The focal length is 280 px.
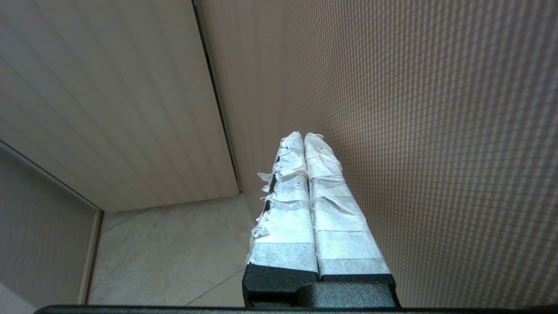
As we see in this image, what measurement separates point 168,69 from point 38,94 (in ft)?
0.706

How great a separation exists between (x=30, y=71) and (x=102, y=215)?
64.8 cm

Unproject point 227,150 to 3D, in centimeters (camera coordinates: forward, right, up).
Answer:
(69.9, -12.9, 2.3)

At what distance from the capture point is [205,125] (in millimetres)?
598

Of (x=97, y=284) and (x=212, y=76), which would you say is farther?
(x=97, y=284)

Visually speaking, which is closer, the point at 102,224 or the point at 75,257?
the point at 75,257

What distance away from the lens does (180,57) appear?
0.441m

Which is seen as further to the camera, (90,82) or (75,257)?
(75,257)

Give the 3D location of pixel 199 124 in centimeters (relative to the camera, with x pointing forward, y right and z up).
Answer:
(59.2, -16.8, 7.5)

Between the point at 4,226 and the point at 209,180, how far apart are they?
444mm

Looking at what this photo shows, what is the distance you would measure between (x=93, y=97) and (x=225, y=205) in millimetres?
566

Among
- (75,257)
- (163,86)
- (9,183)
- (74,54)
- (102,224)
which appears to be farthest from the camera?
(102,224)

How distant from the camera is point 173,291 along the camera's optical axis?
813 millimetres

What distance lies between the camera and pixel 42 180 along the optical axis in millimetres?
687

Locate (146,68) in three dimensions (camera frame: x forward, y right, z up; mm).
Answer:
(447, -211, 145)

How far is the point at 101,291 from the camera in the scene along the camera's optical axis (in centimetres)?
80.7

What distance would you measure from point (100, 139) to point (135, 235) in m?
0.446

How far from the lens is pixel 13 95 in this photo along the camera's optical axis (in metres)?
0.447

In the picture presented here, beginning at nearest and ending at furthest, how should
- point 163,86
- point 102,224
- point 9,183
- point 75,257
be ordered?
point 163,86 < point 9,183 < point 75,257 < point 102,224

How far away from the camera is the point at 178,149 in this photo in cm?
65.7

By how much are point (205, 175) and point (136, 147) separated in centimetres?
21.1

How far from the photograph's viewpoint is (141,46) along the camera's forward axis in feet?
1.355

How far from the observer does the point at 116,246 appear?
884mm
